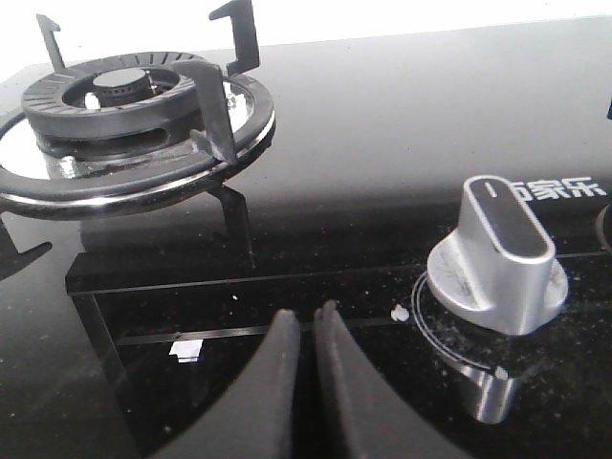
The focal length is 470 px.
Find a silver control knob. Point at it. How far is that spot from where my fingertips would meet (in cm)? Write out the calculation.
Where the fingertips would meet: pixel (304, 344), depth ≈ 11.6 cm
Silver control knob: pixel (497, 252), depth ≈ 13.4 cm
Ahead = object depth - fingertip depth = 13.4 - 11.6 = 1.8 cm
Right of the fingertips ≈ 5.4 cm
Down from the fingertips ≈ -2.1 cm
Total distance = sqrt(ahead^2 + right^2 + down^2) = sqrt(1.8^2 + 5.4^2 + (-2.1)^2) = 6.1 cm
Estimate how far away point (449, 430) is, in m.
0.129
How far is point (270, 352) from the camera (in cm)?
9.0
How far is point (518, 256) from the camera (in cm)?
13.0
